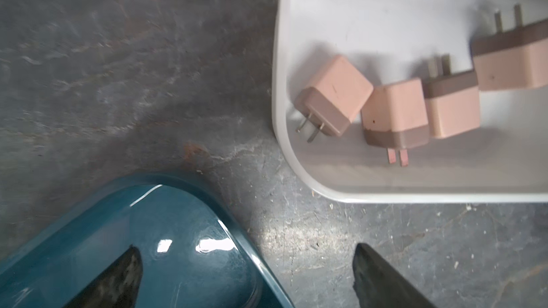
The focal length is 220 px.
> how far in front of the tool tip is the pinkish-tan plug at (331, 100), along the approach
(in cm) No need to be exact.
~10 centimetres
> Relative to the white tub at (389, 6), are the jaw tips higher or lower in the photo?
Lower
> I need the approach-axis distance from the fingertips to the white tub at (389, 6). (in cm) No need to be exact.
~15 centimetres
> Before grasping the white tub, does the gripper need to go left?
No
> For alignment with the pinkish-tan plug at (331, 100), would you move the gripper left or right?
Right
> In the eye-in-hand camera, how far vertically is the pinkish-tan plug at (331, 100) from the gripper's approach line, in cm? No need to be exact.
Up 4 centimetres
